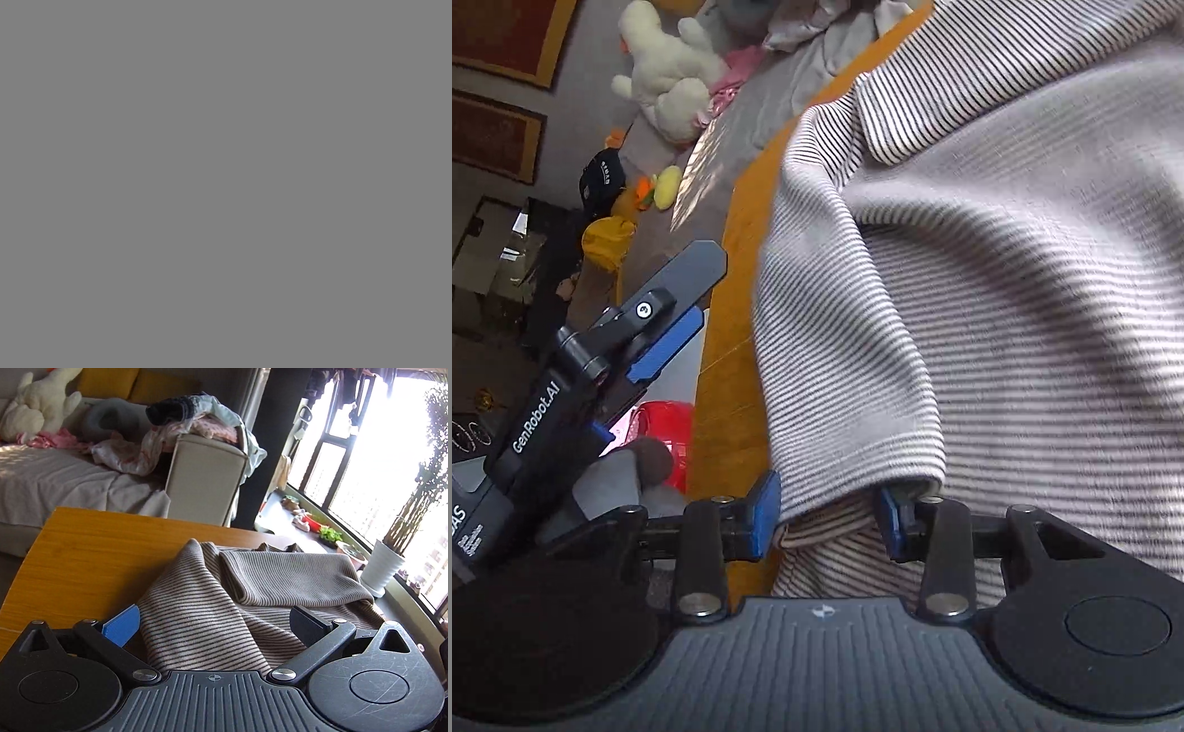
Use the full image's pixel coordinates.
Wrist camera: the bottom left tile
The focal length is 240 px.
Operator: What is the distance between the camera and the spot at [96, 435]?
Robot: The camera is 0.963 m from the spot at [96, 435].
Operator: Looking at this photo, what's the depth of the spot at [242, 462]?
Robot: Depth: 0.744 m.
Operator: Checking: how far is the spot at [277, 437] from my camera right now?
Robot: 1.216 m.
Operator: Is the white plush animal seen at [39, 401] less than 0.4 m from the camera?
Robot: No.
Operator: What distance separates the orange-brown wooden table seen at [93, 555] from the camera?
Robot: It's about 0.269 m away.
